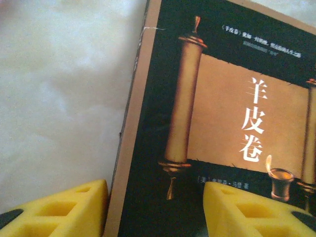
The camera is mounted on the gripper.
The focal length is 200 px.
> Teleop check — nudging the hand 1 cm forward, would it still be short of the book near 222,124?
yes
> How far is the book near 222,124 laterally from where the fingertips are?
right 3.5 cm
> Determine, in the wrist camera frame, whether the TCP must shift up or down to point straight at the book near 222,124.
up
